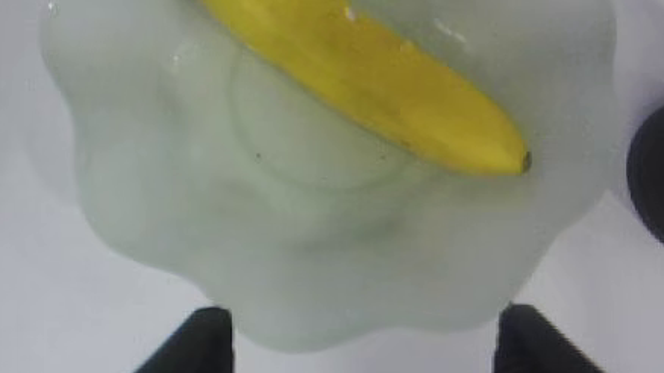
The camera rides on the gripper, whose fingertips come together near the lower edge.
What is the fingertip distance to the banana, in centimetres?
19.6 cm
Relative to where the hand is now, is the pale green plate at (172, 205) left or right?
left
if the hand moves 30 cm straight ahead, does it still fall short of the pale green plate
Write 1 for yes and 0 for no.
0
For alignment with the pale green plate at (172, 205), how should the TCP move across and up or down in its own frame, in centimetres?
left: 7.7 cm, then down: 5.2 cm
